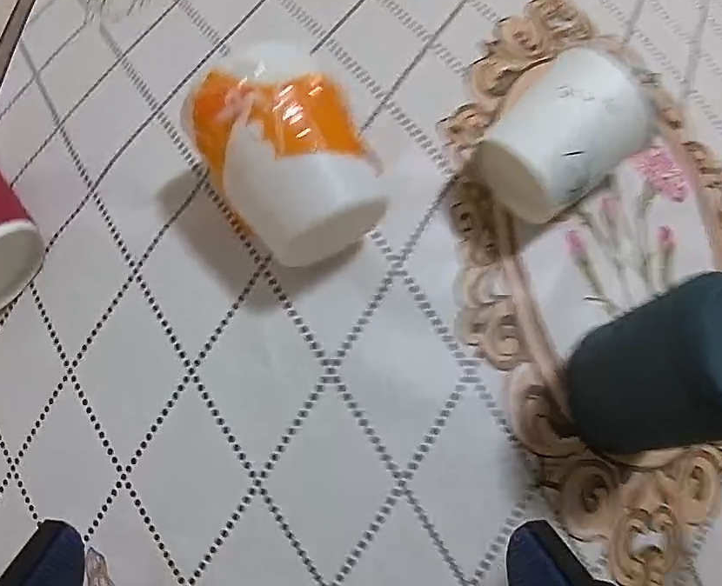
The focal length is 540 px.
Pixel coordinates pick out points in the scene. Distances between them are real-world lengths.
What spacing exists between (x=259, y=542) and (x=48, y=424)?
5.03 inches

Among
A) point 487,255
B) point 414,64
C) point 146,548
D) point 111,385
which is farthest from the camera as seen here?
point 414,64

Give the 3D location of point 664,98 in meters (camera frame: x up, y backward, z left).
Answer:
(0.148, -0.330, -0.224)

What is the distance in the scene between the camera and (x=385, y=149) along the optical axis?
0.30m

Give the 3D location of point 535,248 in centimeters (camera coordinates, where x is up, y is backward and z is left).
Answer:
(2.6, -28.3, -9.6)

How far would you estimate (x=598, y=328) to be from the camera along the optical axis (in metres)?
0.25

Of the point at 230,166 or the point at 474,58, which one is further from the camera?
the point at 474,58

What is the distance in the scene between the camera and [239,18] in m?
0.33

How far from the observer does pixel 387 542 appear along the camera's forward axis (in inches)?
9.14

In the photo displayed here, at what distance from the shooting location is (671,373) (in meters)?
0.17

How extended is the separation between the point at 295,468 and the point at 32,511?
0.14m

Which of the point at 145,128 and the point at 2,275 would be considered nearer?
the point at 2,275

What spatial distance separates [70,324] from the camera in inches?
10.10

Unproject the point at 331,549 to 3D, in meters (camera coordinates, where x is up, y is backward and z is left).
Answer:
(-0.119, -0.230, 0.012)

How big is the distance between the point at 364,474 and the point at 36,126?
0.30 metres

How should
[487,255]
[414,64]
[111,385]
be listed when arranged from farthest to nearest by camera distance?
[414,64], [487,255], [111,385]

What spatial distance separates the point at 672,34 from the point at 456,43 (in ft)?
0.69

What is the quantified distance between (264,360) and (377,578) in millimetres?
120

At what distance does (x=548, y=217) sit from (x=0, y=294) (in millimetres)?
293

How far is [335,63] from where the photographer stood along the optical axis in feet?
1.04

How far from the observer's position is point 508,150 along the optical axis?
0.804ft

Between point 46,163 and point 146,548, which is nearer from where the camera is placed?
point 146,548

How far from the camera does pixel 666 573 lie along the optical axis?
0.23m
